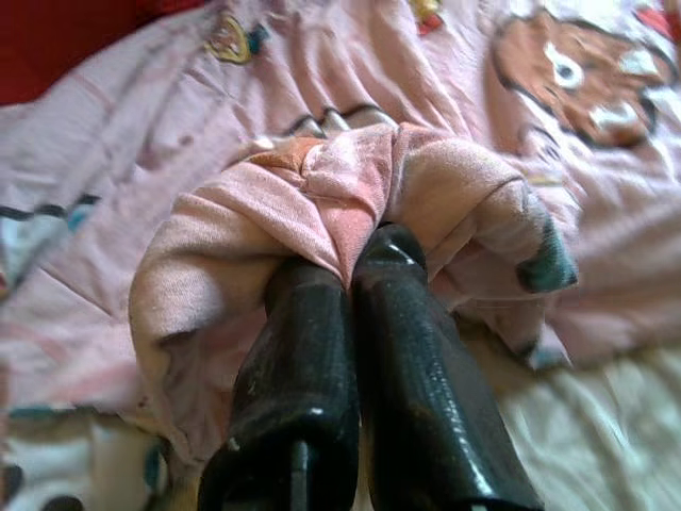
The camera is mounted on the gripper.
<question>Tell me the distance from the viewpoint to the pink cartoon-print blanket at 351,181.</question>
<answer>Roughly 101mm.</answer>
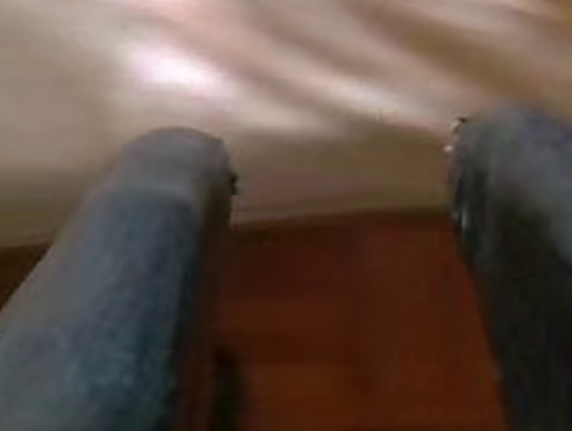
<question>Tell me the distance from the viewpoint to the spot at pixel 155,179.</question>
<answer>Roughly 77mm.</answer>
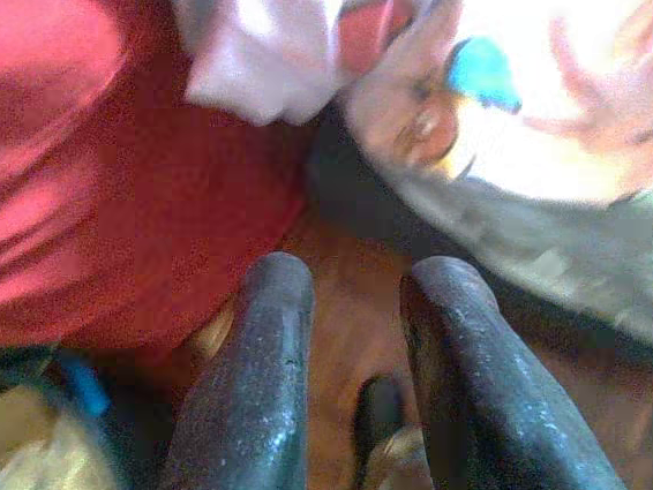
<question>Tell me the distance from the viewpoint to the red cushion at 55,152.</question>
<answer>Roughly 242mm.</answer>
